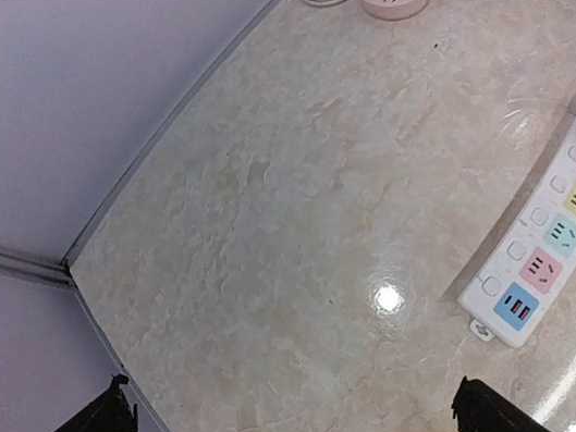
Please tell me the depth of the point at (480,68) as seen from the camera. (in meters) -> 0.412 m
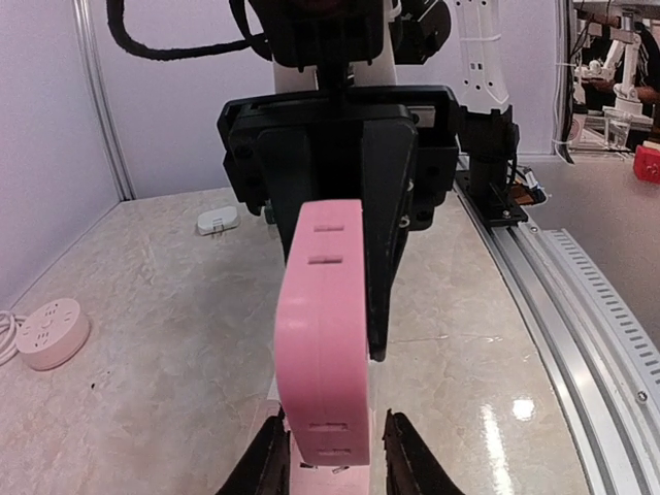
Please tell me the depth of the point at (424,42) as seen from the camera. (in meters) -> 0.206 m
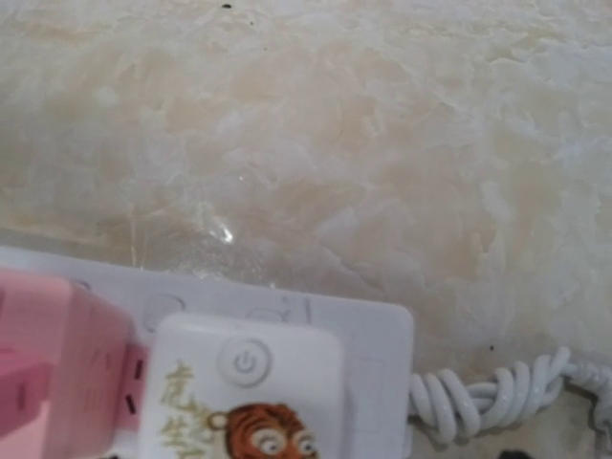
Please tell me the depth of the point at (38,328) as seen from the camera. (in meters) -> 0.124 m
